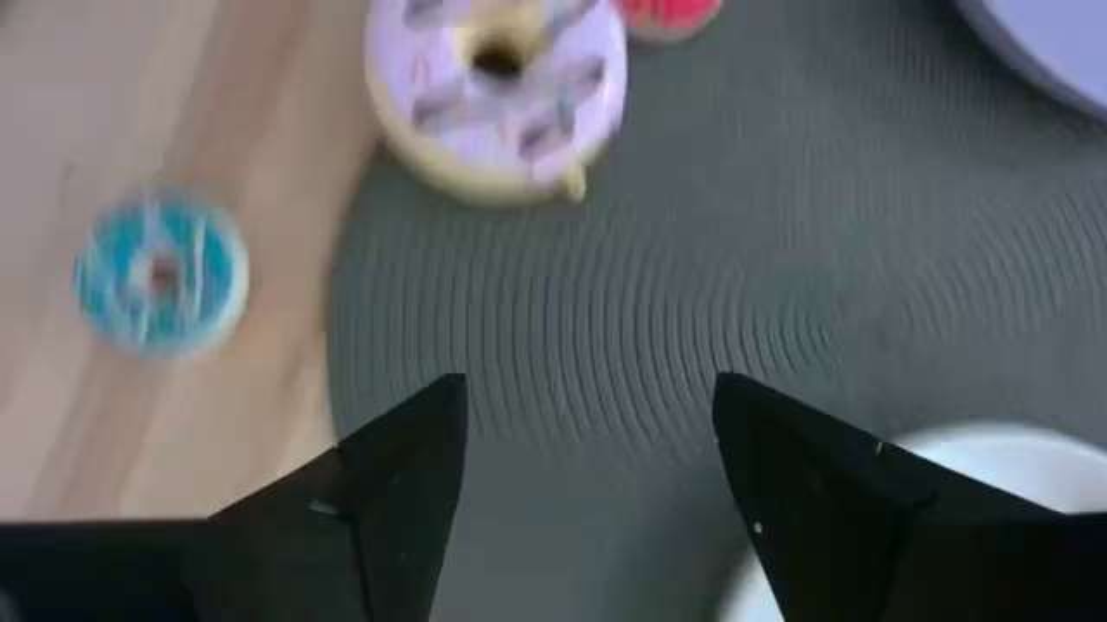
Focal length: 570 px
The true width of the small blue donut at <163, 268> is 5.3 centimeters.
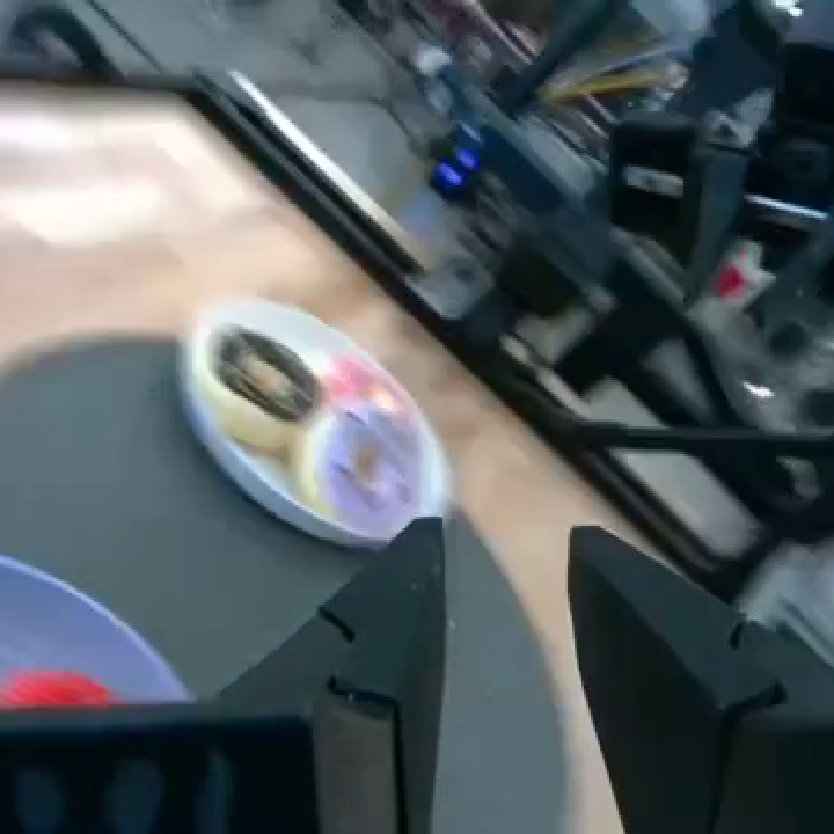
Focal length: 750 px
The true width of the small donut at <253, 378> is 6.6 centimeters.
